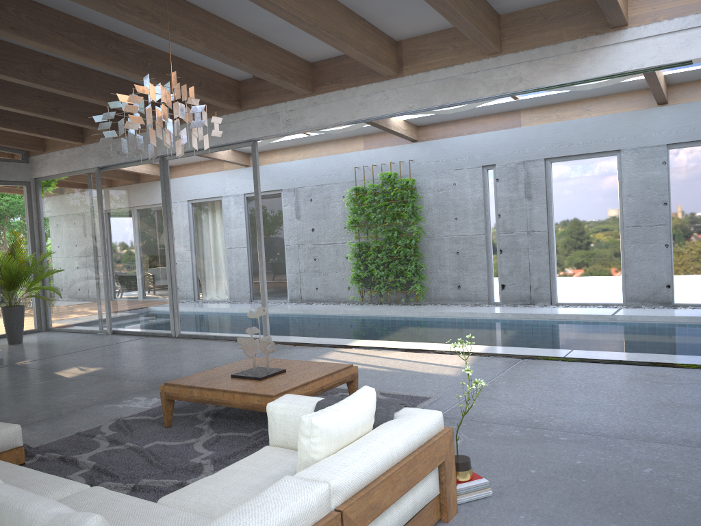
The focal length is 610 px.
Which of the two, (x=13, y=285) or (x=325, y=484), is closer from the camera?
(x=325, y=484)

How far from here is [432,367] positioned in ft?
20.2

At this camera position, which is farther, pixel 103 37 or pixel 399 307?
pixel 399 307

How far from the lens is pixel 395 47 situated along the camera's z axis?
22.1ft

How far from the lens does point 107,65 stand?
20.8 ft

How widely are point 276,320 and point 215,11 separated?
6.12m

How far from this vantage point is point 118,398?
5660mm

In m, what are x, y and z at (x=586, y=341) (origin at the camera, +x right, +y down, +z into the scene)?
(2.86, 0.95, 7.36)

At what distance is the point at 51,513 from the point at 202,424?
2947 mm

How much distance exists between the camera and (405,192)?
11299 mm

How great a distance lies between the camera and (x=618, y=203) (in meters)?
9.68

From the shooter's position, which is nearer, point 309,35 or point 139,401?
point 139,401

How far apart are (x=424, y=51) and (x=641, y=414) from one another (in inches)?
168

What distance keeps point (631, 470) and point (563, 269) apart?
23.9 feet

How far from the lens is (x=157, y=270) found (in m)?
9.38

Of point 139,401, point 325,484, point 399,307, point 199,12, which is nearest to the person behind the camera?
point 325,484

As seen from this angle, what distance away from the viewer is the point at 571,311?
947 cm

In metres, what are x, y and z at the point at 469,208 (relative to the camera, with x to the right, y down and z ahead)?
(2.15, -0.98, 10.94)

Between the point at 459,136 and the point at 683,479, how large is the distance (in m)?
8.52

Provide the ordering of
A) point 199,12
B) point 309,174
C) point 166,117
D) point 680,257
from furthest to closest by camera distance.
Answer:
point 309,174
point 680,257
point 199,12
point 166,117

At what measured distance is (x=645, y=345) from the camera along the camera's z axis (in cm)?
691

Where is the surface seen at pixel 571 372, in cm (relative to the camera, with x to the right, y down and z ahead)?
(205, 101, 561)

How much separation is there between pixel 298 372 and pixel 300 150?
29.5 feet
